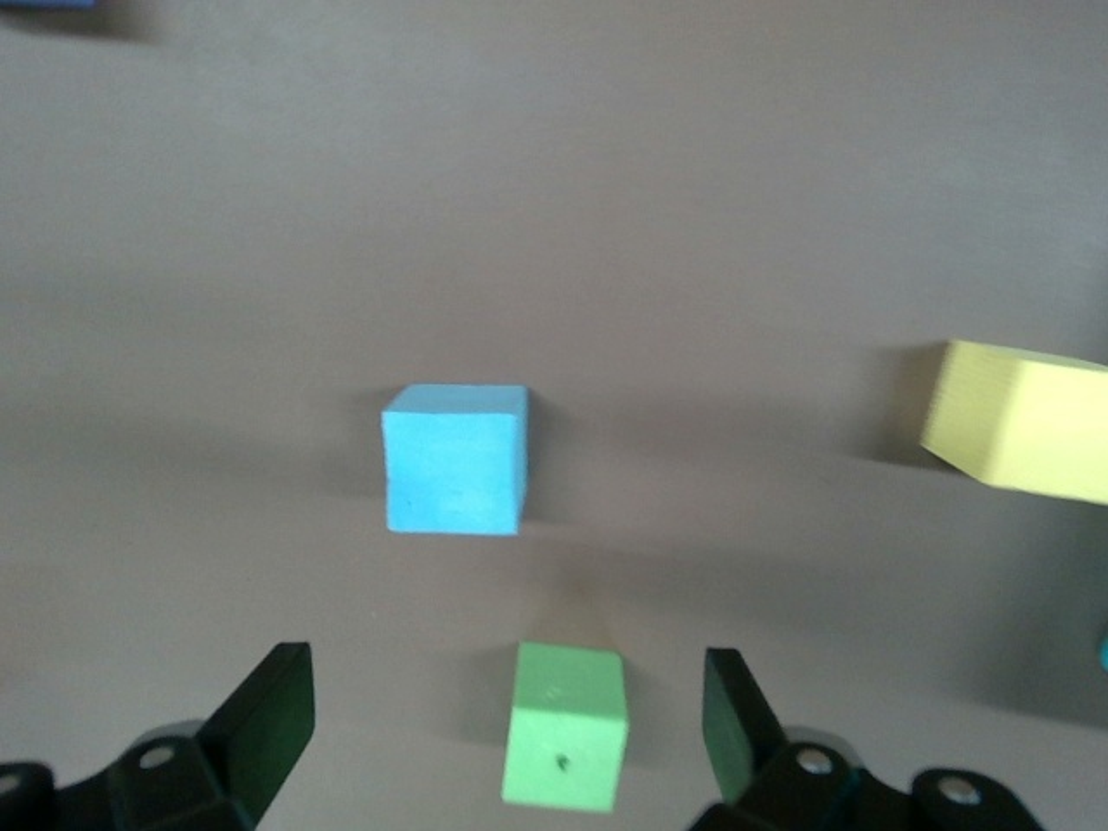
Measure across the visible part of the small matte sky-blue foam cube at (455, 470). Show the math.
Actual size ≈ 7.6 cm
Opposite edges: (455, 385), (455, 532)
Apparent size = 532 - 385 = 147 px
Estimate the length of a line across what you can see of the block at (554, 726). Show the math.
Actual size ≈ 6.1 cm
Opposite edges: (511, 721), (626, 735)
Apparent size = √((626 - 511)² + (735 - 721)²) = 116 px
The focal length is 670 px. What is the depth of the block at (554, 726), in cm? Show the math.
Depth = focal length × actual size / apparent size = 670 × 6.1 / 116 = 35.2 cm
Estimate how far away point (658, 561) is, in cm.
38.6
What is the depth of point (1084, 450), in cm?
29.8
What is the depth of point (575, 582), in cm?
39.1
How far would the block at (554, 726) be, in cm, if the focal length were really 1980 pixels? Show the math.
Depth = focal length × actual size / apparent size = 1980 × 6.1 / 116 = 104.1 cm
